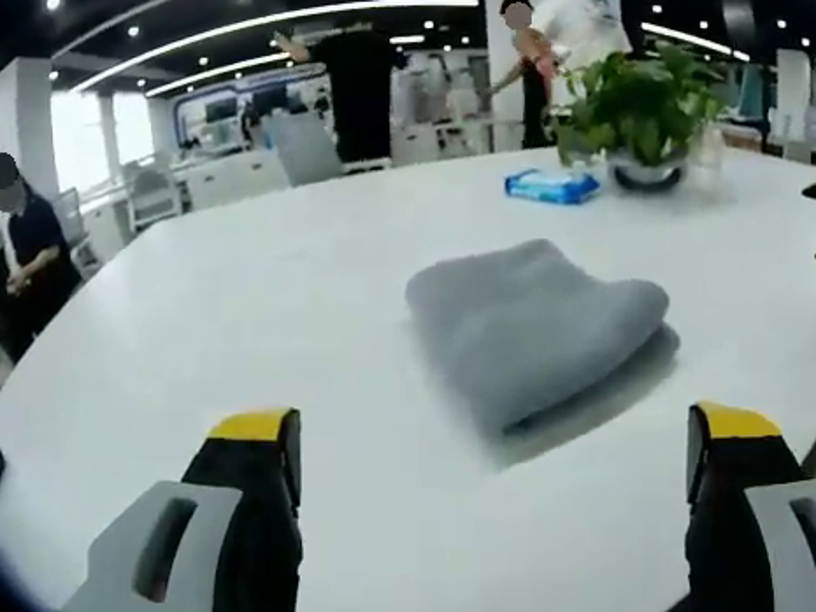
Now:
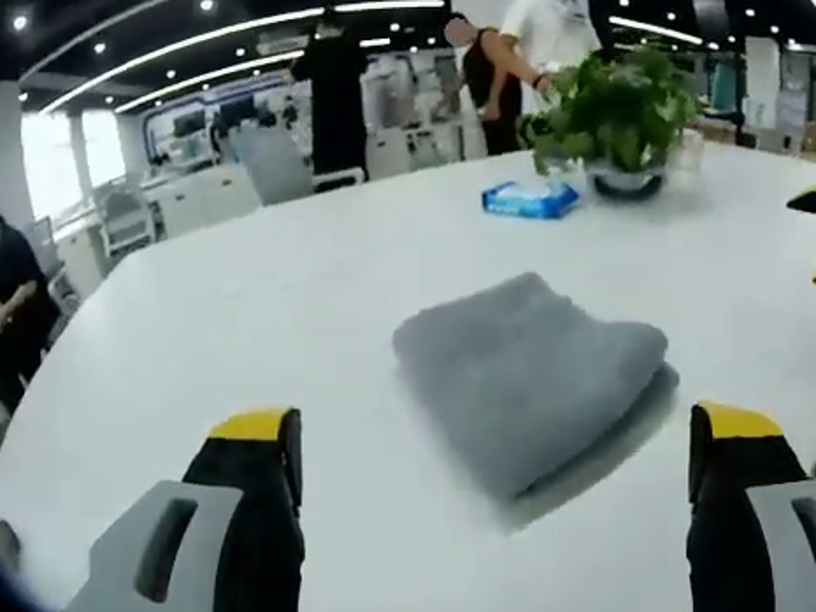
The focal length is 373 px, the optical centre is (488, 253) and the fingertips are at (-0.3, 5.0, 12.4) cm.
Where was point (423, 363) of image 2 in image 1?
[431, 309]
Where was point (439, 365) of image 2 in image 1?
[446, 311]
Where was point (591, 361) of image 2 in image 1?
[593, 314]
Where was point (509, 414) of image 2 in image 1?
[509, 356]
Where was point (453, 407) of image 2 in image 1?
[455, 348]
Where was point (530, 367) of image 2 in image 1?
[534, 316]
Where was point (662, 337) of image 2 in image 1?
[664, 295]
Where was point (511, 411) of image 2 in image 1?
[511, 353]
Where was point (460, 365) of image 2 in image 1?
[467, 311]
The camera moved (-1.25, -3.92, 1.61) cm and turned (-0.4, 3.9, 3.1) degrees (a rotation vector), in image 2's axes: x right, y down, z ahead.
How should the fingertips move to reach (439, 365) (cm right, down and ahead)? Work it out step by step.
Match in image 1: (446, 311)
Lens distortion: too large to triangulate
Depth ~ 27.1 cm
Right of the camera ~ -3.7 cm
Down from the camera ~ 8.4 cm
Offset = (right, down, depth) - fingertips = (-3.7, 8.4, 27.1) - (-0.3, 5.0, 12.4) = (-3.4, 3.4, 14.7) cm
Is that point where the fingertips would close? no
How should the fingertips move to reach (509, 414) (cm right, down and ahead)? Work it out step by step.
Match in image 1: (509, 356)
Lens distortion: too large to triangulate
Depth ~ 22.6 cm
Right of the camera ~ 1.4 cm
Down from the camera ~ 10.5 cm
Offset = (right, down, depth) - fingertips = (1.4, 10.5, 22.6) - (-0.3, 5.0, 12.4) = (1.7, 5.5, 10.2) cm
Is that point where the fingertips would close? no
